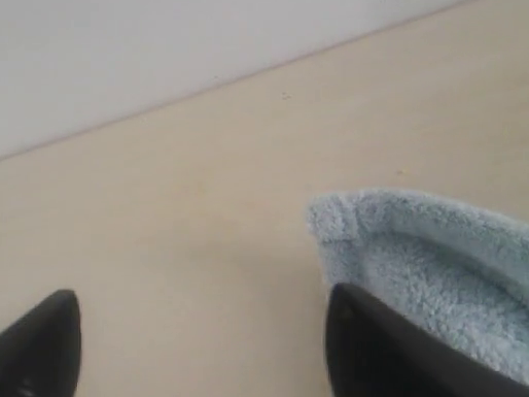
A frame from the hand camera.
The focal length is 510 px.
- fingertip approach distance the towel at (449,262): 8.1 centimetres
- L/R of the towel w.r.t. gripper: right
